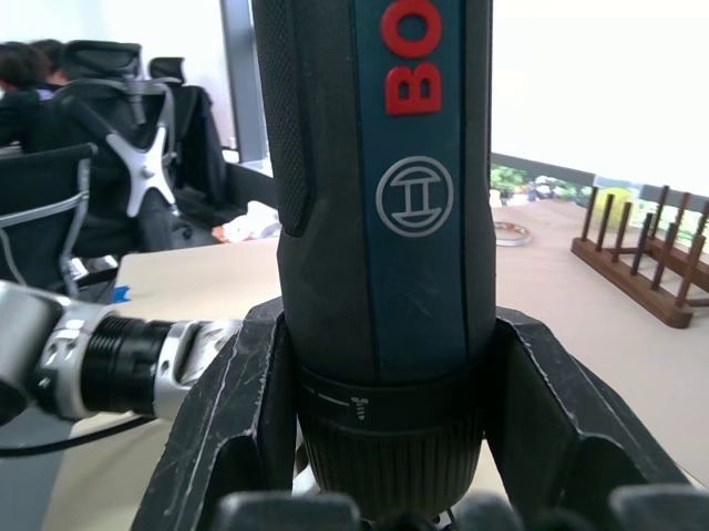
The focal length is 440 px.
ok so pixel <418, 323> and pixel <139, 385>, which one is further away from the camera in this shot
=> Pixel <139, 385>
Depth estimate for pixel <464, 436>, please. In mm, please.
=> 79 millimeters
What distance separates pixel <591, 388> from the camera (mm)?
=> 62 millimeters
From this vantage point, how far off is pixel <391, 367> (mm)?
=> 69 millimeters
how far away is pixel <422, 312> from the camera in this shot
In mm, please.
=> 67 millimeters
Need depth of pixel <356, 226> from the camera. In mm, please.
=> 63 millimeters
